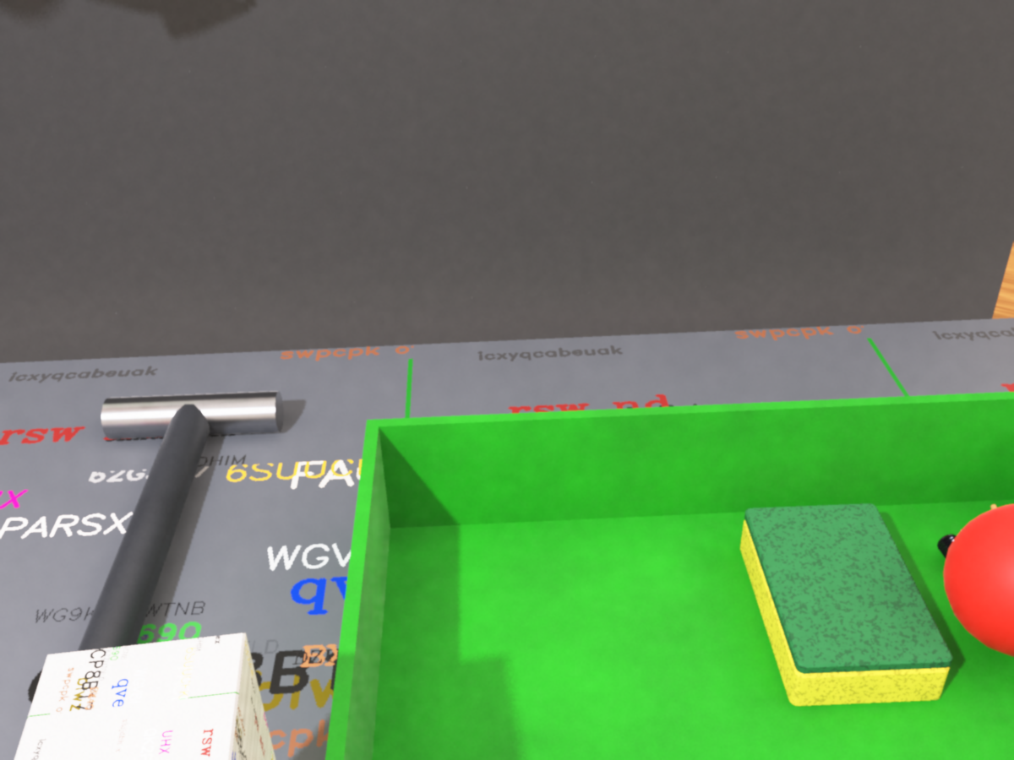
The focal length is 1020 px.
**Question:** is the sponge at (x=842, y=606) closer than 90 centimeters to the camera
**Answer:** yes

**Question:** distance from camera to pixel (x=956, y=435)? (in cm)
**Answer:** 56.3 centimeters

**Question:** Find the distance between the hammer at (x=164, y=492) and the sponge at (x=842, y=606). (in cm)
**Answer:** 36.9 centimeters

